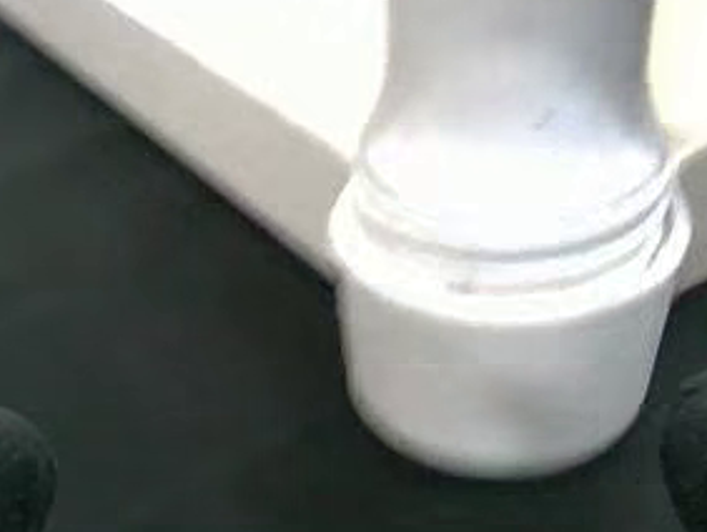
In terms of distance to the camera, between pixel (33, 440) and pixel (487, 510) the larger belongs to pixel (487, 510).
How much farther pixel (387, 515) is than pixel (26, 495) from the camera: 8.0 cm.
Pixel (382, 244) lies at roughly 15.3 cm from the camera.
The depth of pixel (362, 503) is 17.4 cm.
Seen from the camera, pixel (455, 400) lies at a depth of 16.2 cm.
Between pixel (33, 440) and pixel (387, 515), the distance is 8.6 cm.
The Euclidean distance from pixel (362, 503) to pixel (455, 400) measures 2.7 cm.
